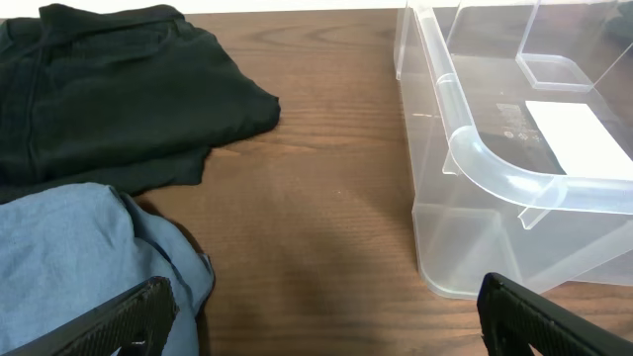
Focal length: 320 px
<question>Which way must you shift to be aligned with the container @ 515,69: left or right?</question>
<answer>I'm going with right.</answer>
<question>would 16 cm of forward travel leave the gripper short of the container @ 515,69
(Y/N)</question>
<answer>Y</answer>
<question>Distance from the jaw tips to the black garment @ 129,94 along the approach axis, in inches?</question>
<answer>That'd be 8.6 in.</answer>
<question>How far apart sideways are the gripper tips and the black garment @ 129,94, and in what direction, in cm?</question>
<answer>Just about 17.0 cm to the left.</answer>
